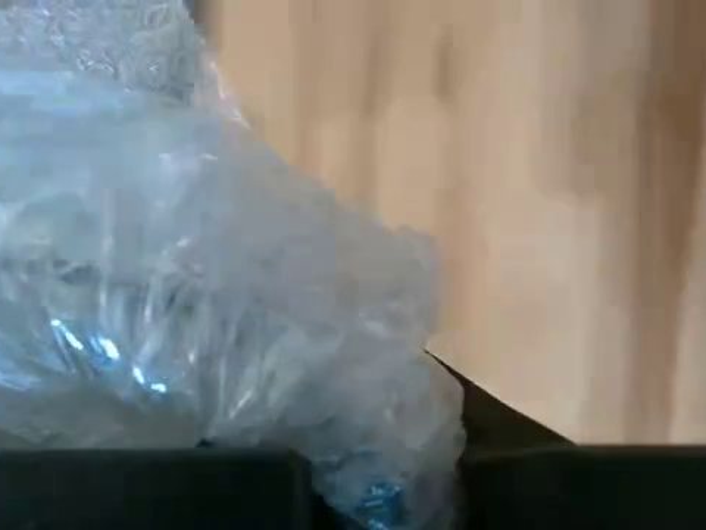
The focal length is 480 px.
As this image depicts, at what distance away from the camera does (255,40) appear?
0.349m

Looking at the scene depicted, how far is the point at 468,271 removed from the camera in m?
0.309

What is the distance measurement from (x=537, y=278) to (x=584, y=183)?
6.2cm

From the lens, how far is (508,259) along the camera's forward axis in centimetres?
30.3

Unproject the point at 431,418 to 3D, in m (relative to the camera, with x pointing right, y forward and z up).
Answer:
(0.011, 0.067, -0.021)

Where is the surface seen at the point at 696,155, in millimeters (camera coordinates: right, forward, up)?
(189, 280, 61)

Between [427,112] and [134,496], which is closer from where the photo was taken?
[134,496]

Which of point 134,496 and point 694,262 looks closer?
point 134,496

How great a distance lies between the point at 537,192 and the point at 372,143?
0.357ft

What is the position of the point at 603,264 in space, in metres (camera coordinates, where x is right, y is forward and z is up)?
(0.145, 0.290, 0.000)

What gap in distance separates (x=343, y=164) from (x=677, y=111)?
0.195 metres

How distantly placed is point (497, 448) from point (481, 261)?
0.258 metres

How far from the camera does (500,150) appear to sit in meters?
0.305

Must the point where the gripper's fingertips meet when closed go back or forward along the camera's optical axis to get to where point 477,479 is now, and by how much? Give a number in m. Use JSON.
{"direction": "back", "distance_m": 0.057}

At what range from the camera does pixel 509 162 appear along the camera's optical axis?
0.304 m

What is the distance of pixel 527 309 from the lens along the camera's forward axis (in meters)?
0.300

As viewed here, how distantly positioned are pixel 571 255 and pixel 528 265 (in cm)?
2.4

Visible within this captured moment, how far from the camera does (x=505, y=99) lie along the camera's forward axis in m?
0.305

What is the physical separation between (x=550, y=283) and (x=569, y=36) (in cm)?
14.9

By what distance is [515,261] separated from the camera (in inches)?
11.89

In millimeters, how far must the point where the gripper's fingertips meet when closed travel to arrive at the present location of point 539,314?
219

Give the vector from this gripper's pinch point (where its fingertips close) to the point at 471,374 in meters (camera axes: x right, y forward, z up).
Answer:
(0.073, 0.198, -0.050)

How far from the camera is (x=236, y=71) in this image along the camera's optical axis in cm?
35.3

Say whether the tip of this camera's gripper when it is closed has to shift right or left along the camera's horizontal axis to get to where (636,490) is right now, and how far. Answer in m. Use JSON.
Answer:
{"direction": "right", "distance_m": 0.020}

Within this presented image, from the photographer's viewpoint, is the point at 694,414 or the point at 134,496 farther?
the point at 694,414
